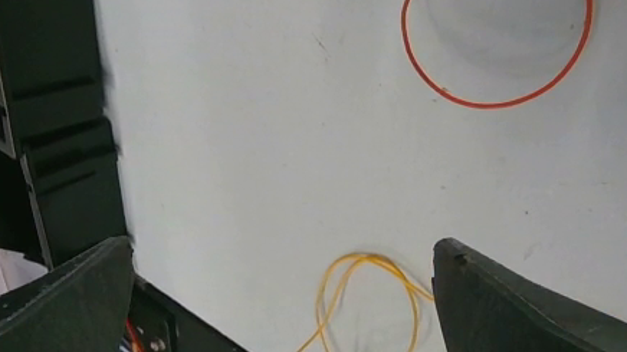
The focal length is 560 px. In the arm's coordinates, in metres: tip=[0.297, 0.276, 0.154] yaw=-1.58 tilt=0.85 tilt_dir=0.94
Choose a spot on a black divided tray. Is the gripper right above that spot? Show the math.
Black divided tray: pixel (36, 7)
Spot straight below the gripper: (497, 125)
Error right in the image ~ -0.291 m
Error up in the image ~ 0.030 m
Image right, in the arm's axes = (cos(yaw), sin(yaw)) = (cos(-1.58), sin(-1.58)) = (-0.009, -1.000)
Image up, in the arm's axes = (-sin(yaw), cos(yaw)) = (1.000, -0.009)
Move = error right * image right + error up * image up = -0.291 * (-0.009, -1.000) + 0.030 * (1.000, -0.009) = (0.033, 0.291) m
Goal = tip + move = (0.297, 0.276) + (0.033, 0.291) = (0.330, 0.567) m
Distance to move = sqrt(0.033**2 + 0.291**2) = 0.293 m
Lined up (within 0.02 m)? 0.293 >= 0.02, so no
